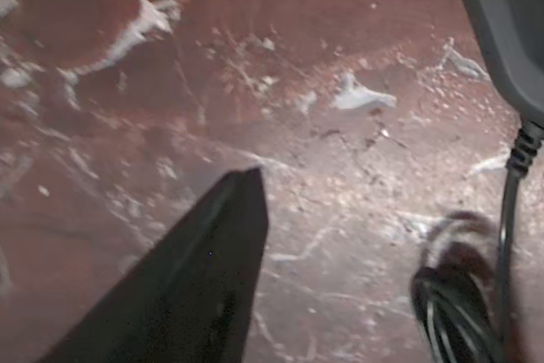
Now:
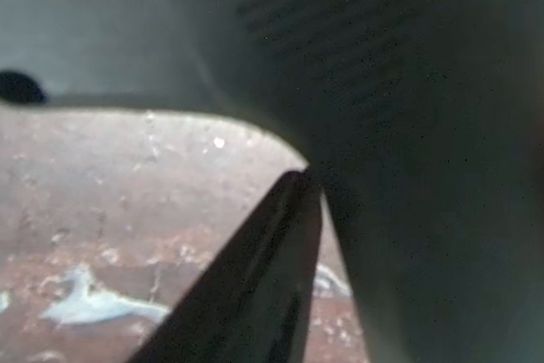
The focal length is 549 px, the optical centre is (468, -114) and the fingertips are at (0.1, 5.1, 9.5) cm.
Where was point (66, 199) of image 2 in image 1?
[341, 31]
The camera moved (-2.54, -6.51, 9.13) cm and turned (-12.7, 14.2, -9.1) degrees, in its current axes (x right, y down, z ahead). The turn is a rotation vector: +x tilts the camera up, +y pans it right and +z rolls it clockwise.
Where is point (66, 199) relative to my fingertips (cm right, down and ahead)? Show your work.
In image 1: (341, 31)
Lens distortion: small
Without the rotation = (341, 31) rotated by (12.7, -14.2, 9.1) degrees = (178, -121)
Parallax in y = -121 - 199 = -320 px
Pixels from centre = -121 - (-114) = -7 px
Depth = (focal length · move down - pixels from centre · move ahead) / parallax = (549 · (-6.51) - (-7) · 9.13) / (-320) = (-3573.99 - (-63.91)) / (-320) = -3510.08 / (-320) = 11.0 cm
Right of the camera ≈ -8.1 cm
Down from the camera ≈ 5.9 cm
From the fingertips = (right, down, depth) - fingertips = (-8.1, 5.9, 11.0) - (0.1, 5.1, 9.5) = (-8.2, 0.8, 1.5) cm
Between the fingers? no
